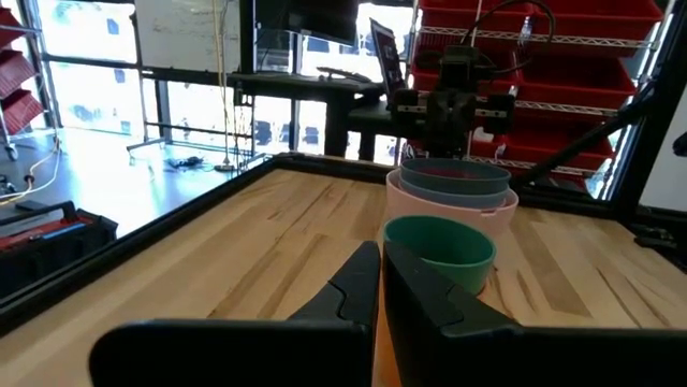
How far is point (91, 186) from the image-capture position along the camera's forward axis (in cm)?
251.4

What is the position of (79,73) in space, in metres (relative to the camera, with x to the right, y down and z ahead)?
(-2.563, -1.184, 3.302)

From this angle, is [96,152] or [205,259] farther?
[96,152]

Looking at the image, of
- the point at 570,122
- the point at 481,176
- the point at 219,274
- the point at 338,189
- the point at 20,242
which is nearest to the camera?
the point at 219,274

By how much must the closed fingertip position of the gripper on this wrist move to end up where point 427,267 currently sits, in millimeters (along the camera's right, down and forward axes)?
(10, -2, -25)

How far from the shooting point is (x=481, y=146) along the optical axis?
2.057 meters

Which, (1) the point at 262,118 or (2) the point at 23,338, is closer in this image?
(2) the point at 23,338

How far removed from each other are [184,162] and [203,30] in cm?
113.5

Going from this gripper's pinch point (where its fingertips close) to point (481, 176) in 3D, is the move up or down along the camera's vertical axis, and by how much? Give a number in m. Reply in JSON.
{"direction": "up", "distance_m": 0.049}

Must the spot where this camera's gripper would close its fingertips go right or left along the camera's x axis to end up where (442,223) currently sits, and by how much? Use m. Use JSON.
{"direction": "right", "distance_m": 0.065}

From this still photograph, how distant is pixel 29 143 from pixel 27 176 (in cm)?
91.3

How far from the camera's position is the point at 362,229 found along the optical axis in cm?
54.3

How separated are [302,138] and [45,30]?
8.522ft

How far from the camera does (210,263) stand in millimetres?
412

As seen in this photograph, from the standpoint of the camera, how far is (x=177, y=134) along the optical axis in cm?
340.1

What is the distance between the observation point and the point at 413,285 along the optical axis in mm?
74

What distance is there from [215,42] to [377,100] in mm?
2248

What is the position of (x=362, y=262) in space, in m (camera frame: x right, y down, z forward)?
(0.004, 0.016, 0.087)

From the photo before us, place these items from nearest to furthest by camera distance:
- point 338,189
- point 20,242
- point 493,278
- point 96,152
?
1. point 493,278
2. point 338,189
3. point 20,242
4. point 96,152

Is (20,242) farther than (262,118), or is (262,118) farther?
(262,118)

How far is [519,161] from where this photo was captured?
2040 millimetres

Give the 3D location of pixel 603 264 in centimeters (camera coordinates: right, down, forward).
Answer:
(37.9, 10.0, 50.7)

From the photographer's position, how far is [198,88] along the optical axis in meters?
3.200

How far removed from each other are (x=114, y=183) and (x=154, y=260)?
2.706 metres

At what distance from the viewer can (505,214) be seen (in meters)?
0.433

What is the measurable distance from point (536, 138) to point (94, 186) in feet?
9.910

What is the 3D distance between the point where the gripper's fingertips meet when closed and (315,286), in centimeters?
29.6
